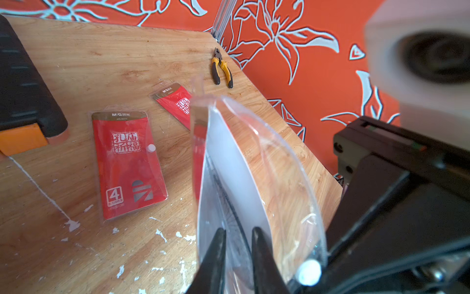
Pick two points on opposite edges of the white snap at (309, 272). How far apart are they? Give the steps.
Physical size ~ 1.0 cm
Edges: (299, 267), (320, 277)
Apparent size = sqrt((320 - 299)**2 + (277 - 267)**2) = 23 px
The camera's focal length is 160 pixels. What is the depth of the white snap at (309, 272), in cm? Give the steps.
Distance from the camera = focal length * physical size / apparent size = 160 * 1.0 / 23 = 7.0 cm
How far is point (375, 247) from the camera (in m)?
0.07
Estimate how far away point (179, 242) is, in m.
0.24
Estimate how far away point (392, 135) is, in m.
0.10
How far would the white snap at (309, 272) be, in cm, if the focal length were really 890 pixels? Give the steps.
Distance from the camera = focal length * physical size / apparent size = 890 * 1.0 / 23 = 38.7 cm
